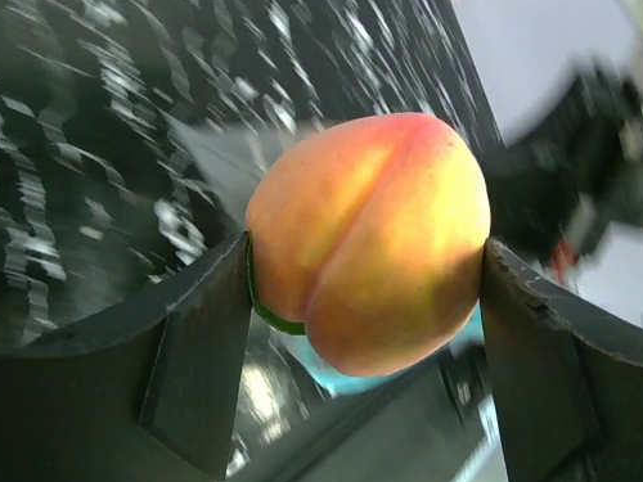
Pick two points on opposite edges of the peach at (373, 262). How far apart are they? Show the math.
Real span ~ 6.9 cm
Endpoints: (355, 121), (388, 374)
Apparent span = sqrt((388 - 355)**2 + (374 - 121)**2) = 255 px
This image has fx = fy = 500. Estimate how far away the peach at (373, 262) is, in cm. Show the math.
Depth = focal length * real span / apparent span = 500 * 6.9 / 255 = 13.5 cm
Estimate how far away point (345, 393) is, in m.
0.457
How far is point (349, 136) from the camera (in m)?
0.133
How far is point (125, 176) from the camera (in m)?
0.366
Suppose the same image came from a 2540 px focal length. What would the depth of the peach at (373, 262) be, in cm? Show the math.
Depth = focal length * real span / apparent span = 2540 * 6.9 / 255 = 68.7 cm
